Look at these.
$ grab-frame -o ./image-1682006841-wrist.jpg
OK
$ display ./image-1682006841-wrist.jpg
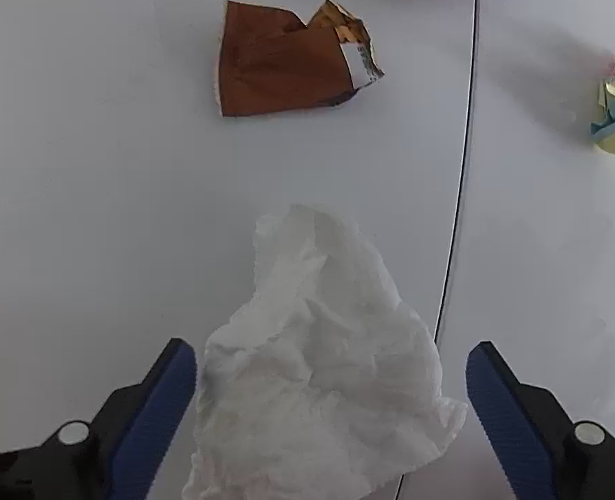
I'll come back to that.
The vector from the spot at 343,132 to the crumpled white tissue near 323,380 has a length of 95 mm.
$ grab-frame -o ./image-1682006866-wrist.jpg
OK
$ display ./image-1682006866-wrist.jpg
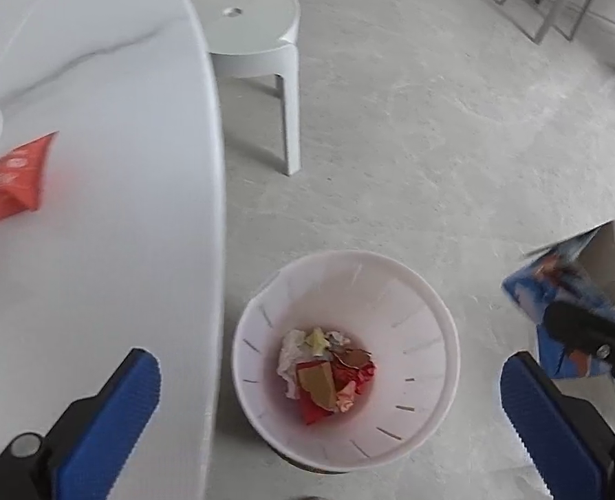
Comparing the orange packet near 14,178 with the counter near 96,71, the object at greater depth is the counter.
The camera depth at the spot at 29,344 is 207 mm.
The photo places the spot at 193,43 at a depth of 300 mm.
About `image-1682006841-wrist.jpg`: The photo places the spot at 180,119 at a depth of 158 mm.
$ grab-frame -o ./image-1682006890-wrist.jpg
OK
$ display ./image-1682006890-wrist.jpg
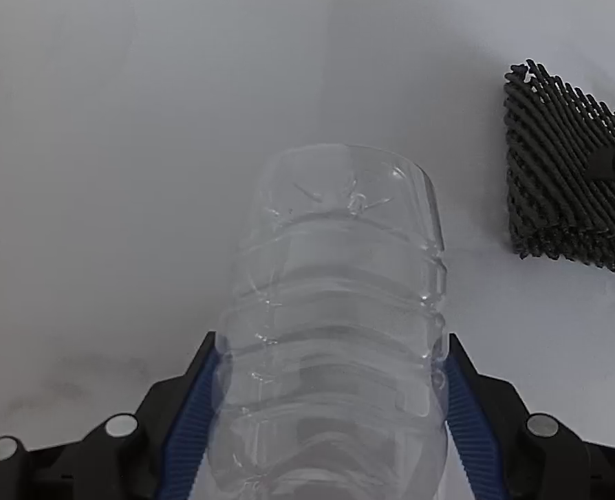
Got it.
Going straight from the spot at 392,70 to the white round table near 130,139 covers 150 mm.
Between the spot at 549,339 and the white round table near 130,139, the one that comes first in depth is the spot at 549,339.
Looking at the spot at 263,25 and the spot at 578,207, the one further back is the spot at 263,25.
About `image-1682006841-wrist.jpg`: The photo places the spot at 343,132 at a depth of 163 mm.
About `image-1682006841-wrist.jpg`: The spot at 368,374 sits 127 mm from the camera.
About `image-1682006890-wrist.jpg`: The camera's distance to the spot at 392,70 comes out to 227 mm.
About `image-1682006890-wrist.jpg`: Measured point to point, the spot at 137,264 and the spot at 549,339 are 185 mm apart.
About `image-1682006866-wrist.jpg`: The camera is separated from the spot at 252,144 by 1148 mm.
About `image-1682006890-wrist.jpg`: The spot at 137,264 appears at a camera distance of 169 mm.
